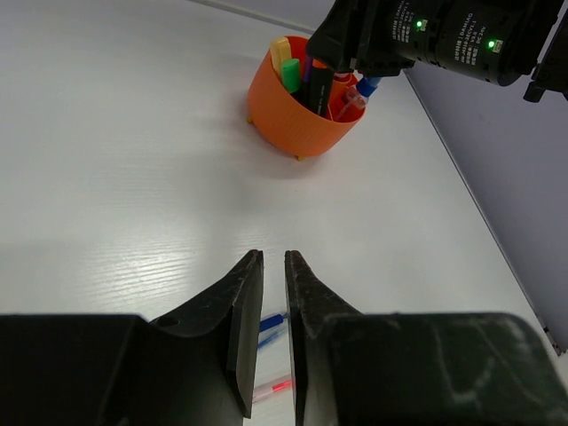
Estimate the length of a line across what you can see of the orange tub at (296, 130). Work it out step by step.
Actual size: about 13.4 cm
Opposite edges: (251, 86), (338, 140)
Size in pixels = sqrt((338 - 251)^2 + (140 - 86)^2) = 102 px
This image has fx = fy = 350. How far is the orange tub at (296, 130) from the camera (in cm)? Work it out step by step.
Depth = focal length * actual size / size in pixels = 350 * 13.4 / 102 = 46.0 cm
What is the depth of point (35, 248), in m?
0.290
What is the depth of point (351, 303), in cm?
42.8
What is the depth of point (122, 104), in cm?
39.8
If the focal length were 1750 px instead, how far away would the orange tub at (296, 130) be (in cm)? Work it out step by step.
Depth = focal length * actual size / size in pixels = 1750 * 13.4 / 102 = 229.9 cm
